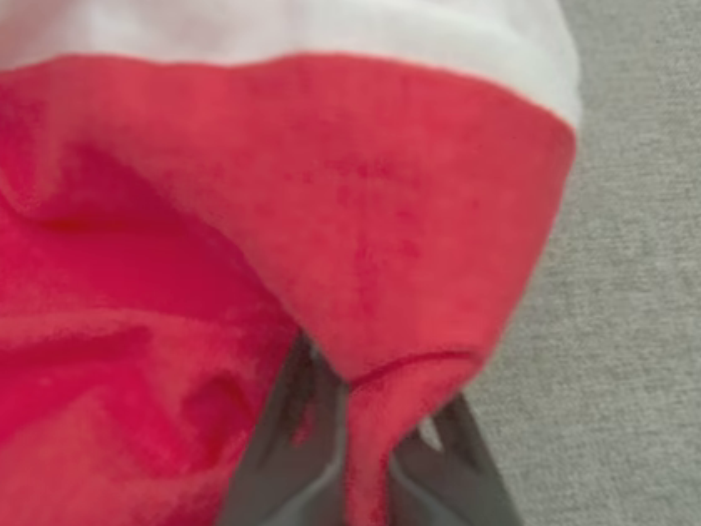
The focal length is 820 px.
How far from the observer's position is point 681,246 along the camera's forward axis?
18.4cm

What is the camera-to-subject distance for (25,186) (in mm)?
131

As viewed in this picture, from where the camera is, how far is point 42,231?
131 mm

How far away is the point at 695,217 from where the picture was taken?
0.616 feet

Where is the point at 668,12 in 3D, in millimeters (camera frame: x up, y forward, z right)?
(67, 223, 85)

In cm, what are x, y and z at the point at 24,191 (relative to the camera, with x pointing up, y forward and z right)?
(1.2, 13.1, -5.2)

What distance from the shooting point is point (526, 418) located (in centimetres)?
16.0

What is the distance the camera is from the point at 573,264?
0.18m

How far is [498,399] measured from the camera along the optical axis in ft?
0.53

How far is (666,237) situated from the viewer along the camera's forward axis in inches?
7.25

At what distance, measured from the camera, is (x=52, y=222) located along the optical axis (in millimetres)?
130
